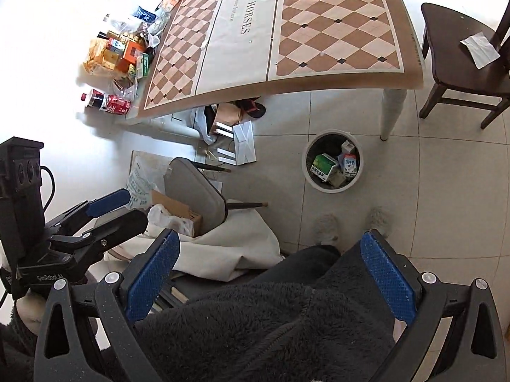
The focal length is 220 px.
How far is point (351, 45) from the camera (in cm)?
37.4
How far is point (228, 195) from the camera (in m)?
1.332
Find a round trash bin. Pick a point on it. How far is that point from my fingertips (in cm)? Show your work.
Where the fingertips would meet: at (270, 228), depth ≈ 12.9 cm
Round trash bin: at (329, 141), depth ≈ 88.7 cm
Ahead = object depth - fingertip depth = 88.7 - 12.9 = 75.8 cm
Right of the fingertips ≈ 25.0 cm
Down from the fingertips ≈ -15.0 cm
Total distance = √(ahead² + right² + down²) = √(75.8² + 25.0² + (-15.0)²) = 81.2 cm
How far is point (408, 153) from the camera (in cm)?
89.7
